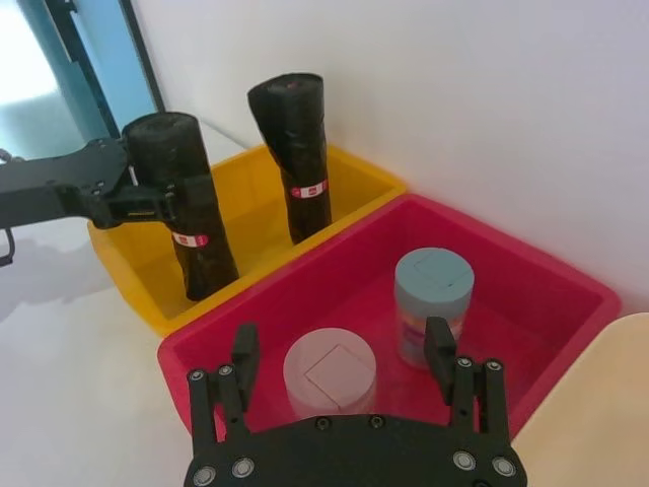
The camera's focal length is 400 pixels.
Which is farther away in this picture, the pink-lidded toothpick jar at pixel x=330, y=376 or the blue-grey-lidded jar at pixel x=435, y=305? -> Of the pink-lidded toothpick jar at pixel x=330, y=376 and the blue-grey-lidded jar at pixel x=435, y=305, the camera is farther from the blue-grey-lidded jar.
Who is nearer to the camera, the surface at x=216, y=335 or the surface at x=8, y=328? -> Between the surface at x=216, y=335 and the surface at x=8, y=328, the one more in the foreground is the surface at x=216, y=335.
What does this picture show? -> Your gripper is over a red bin holding two lidded jars, next to a yellow bin with two black, roughly cylindrical objects standing in it, one of them by another black gripper or arm.
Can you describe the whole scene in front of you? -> A yellow bin and a red bin sit side by side on a white surface against a pale wall, with part of a beige object at the right edge. The yellow bin has two upright black objects with red and white bands, and the red bin has one jar with a pink lid and one with a blue-grey lid. Your black gripper fingers reach in from the bottom, and another black mechanical arm comes in from the left beside one of the black objects.
How far off is the surface at x=580, y=64 from whoever took this picture in centimetres? No need to be exact. -> The distance between the lens and the surface at x=580, y=64 is 22 cm.
